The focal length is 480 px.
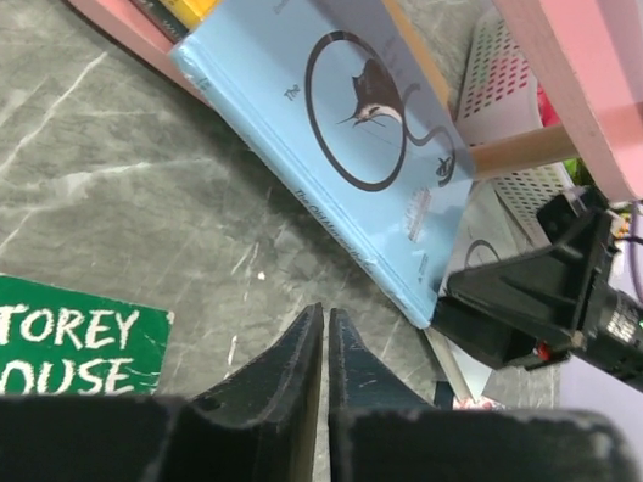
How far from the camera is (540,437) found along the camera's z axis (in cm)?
3.1

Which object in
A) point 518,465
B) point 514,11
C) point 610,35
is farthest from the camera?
point 610,35

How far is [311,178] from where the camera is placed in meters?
0.241

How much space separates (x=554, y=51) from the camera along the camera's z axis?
0.196m

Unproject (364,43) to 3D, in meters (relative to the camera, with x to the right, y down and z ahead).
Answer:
(0.026, -0.117, 0.286)

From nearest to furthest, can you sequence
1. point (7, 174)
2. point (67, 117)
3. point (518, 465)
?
point (518, 465), point (7, 174), point (67, 117)

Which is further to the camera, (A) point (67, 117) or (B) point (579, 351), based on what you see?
(B) point (579, 351)

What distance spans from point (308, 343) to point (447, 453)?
3.12 inches

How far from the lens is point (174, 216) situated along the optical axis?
0.274 meters

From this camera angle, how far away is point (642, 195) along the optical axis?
28.8 cm

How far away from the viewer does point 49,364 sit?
19.5 centimetres

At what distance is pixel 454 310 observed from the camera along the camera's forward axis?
0.349 meters

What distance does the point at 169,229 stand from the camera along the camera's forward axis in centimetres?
27.2

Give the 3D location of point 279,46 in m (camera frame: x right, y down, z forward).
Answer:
(-0.020, -0.094, 0.235)

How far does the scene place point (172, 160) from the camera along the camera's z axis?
10.91 inches

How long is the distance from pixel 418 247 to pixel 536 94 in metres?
0.231

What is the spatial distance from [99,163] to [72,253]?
0.048 metres

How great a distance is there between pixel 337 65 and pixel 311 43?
2.1cm

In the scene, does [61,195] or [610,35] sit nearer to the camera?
[61,195]

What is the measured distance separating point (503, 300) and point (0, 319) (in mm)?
260

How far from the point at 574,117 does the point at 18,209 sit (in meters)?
0.263

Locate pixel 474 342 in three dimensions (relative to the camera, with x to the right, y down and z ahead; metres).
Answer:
(0.113, 0.075, 0.344)
